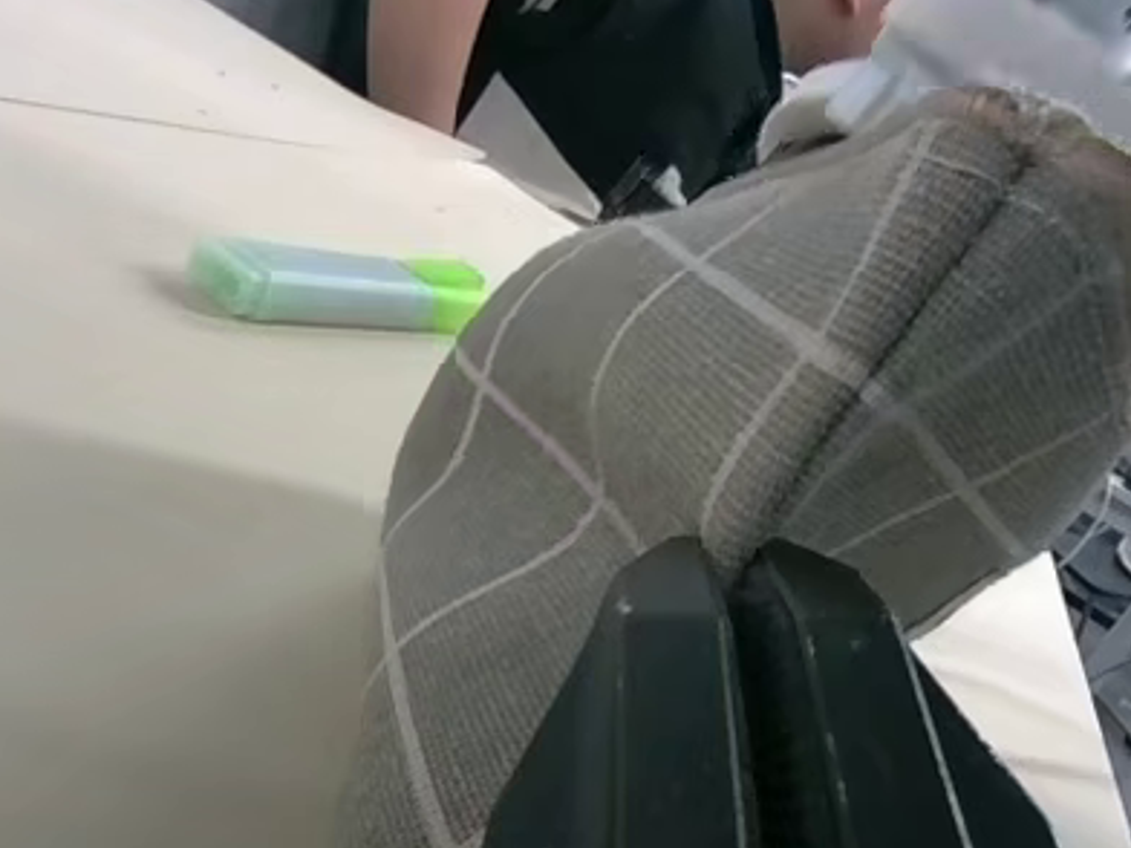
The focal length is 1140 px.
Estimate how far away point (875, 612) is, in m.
0.080
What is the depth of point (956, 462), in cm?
10.7
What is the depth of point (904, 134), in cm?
10.3
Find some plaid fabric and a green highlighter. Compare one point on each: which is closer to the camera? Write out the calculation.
Plaid fabric: pixel (881, 356), depth ≈ 9.8 cm
Green highlighter: pixel (266, 284), depth ≈ 29.8 cm
Comparison: 9.8 < 29.8
Answer: plaid fabric
